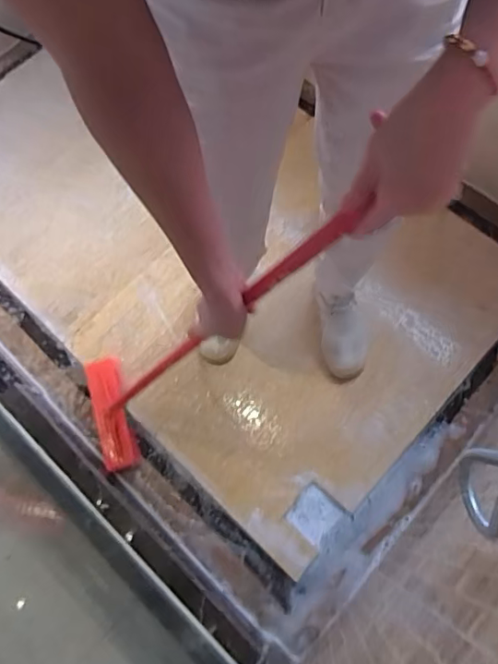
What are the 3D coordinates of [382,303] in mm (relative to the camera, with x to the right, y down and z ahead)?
(312, -66, 1191)

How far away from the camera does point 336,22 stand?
1.651ft

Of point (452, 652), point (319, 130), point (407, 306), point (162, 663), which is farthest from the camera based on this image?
point (407, 306)

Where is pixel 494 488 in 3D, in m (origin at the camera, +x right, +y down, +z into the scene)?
(0.338, 0.214, 0.695)

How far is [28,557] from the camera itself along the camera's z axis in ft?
3.639

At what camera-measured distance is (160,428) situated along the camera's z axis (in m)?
1.136

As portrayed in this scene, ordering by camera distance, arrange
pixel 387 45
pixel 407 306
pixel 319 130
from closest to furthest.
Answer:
pixel 387 45 < pixel 319 130 < pixel 407 306

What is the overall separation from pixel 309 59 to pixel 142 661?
42.38 inches

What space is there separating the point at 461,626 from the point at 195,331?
1.406 ft

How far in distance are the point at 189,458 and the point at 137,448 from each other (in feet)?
0.410

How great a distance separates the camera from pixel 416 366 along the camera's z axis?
1.136 meters

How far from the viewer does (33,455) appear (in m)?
1.058

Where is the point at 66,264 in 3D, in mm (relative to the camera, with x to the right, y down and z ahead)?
(-436, -164, 1308)

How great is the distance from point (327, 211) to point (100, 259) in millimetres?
670

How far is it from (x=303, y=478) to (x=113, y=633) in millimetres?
478

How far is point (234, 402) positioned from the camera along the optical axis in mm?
1164

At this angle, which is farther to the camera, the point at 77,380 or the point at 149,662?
the point at 77,380

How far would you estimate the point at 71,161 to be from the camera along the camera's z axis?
4.454ft

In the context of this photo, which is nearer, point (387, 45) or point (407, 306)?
point (387, 45)

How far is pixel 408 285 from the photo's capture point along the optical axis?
1199mm

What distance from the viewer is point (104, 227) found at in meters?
1.328

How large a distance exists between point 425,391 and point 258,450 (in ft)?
1.259

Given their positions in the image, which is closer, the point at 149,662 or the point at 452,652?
the point at 452,652
